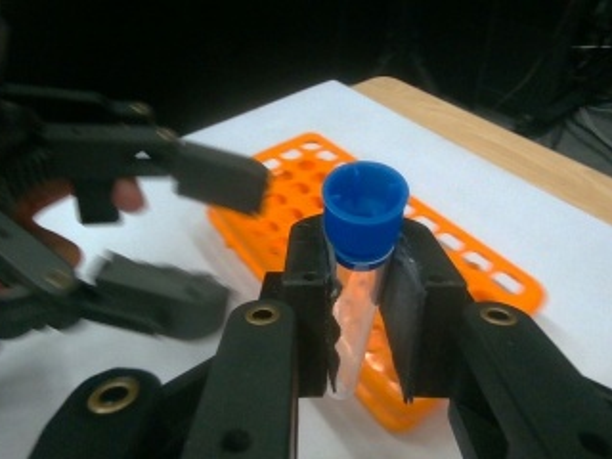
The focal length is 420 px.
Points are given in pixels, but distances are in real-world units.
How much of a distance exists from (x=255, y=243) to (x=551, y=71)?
1464 millimetres

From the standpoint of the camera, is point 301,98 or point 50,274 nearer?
point 50,274

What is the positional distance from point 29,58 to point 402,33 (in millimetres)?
1138

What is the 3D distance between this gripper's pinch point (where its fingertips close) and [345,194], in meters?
0.042

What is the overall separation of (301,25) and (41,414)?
1.297 metres

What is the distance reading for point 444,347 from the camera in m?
0.074

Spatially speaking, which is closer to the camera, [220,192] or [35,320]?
[35,320]

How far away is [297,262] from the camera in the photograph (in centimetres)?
7.8

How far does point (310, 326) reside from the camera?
7.4 cm

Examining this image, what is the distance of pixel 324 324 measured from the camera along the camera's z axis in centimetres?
7.4

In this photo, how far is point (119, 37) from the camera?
0.944 m

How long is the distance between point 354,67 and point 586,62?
33.66 inches

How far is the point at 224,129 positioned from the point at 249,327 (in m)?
0.463

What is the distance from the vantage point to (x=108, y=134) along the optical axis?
165 mm

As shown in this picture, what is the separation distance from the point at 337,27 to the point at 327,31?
41mm

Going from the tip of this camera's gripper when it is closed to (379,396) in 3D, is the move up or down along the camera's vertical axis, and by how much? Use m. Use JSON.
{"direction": "down", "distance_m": 0.079}

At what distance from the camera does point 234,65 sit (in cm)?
120.0

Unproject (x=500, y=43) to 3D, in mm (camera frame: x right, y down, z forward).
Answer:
(639, -614, 1345)

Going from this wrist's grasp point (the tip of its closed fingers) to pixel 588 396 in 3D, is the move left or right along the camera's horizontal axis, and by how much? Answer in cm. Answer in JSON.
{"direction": "right", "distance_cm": 2.3}

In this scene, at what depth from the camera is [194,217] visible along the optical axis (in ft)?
1.269

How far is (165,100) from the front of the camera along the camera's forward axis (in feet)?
3.591

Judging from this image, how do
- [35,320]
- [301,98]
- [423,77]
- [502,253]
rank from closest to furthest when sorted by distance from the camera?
[35,320]
[502,253]
[301,98]
[423,77]

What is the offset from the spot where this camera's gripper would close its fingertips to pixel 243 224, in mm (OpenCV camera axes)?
(-56, -10, 192)

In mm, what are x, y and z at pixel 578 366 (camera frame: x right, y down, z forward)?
(173, 87, 258)

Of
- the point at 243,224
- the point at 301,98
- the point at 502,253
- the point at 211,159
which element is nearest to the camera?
the point at 211,159

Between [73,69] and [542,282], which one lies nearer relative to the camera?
[542,282]

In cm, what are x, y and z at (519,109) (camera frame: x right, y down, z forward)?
(77.5, -43.4, 148.5)
